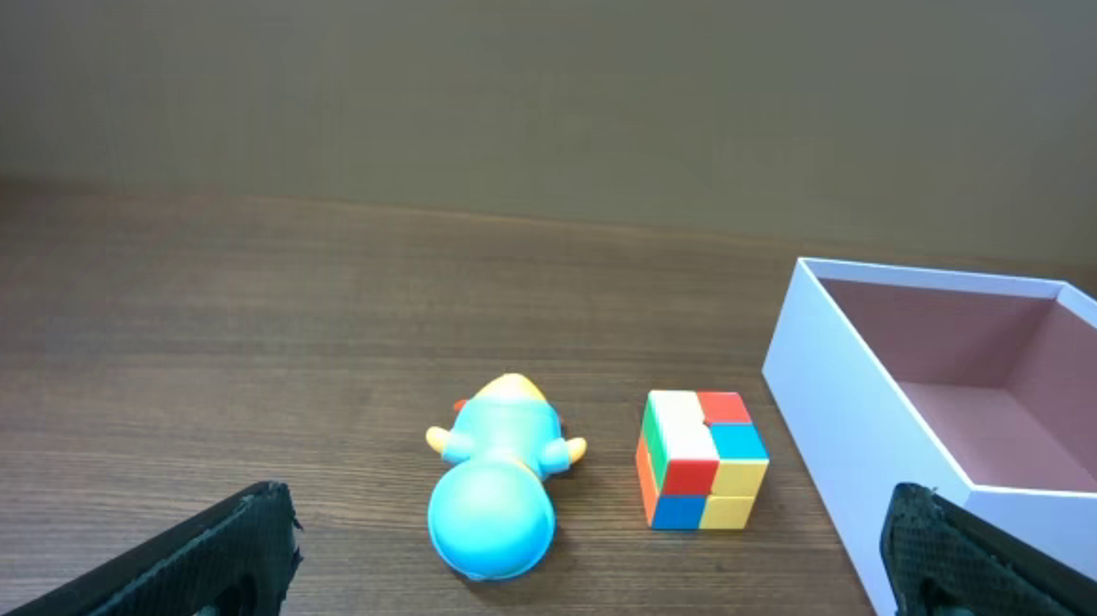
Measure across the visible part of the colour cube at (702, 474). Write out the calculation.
Actual size ≈ 6.6 cm
Endpoints: (702, 393), (702, 527)
Size in pixels = 527 − 393 = 134 px
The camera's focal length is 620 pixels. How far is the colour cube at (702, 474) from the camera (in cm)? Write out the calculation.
Depth = focal length × actual size / size in pixels = 620 × 6.6 / 134 = 30.5 cm
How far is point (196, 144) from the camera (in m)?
0.57
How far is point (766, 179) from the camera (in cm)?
61.7
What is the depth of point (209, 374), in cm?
36.3
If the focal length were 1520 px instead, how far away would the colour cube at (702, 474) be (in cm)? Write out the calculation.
Depth = focal length × actual size / size in pixels = 1520 × 6.6 / 134 = 74.9 cm
